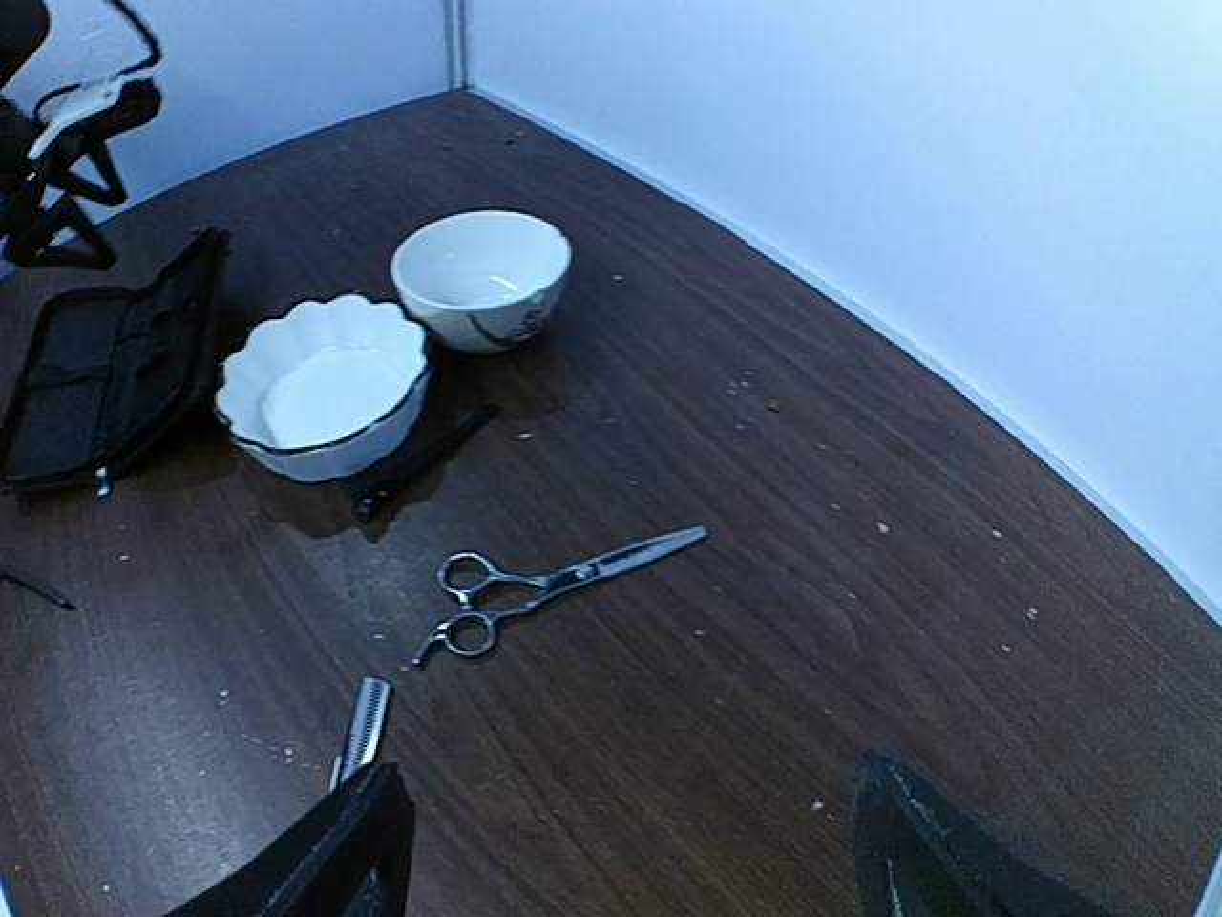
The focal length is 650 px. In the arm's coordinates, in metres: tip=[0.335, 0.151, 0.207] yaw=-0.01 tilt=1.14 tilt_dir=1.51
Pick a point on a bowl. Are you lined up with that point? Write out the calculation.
Bowl: at (482, 276)
Where the gripper would land, going straight down: (584, 880)
Error right in the image ≈ -0.087 m
Error up in the image ≈ 0.371 m
Image right, in the arm's axes = (cos(yaw), sin(yaw)) = (cos(-0.01), sin(-0.01)) = (1.000, -0.010)
Image up, in the arm's axes = (-sin(yaw), cos(yaw)) = (0.010, 1.000)
Move = error right × image right + error up × image up = -0.087 × (1.000, -0.010) + 0.371 × (0.010, 1.000) = (-0.083, 0.372) m
Target = tip + move = (0.335, 0.151) + (-0.083, 0.372) = (0.252, 0.523) m
Length of the move = √((-0.083)² + 0.372²) = 0.381 m
Lined up (within 0.02 m)? 0.381 ≥ 0.02, so no
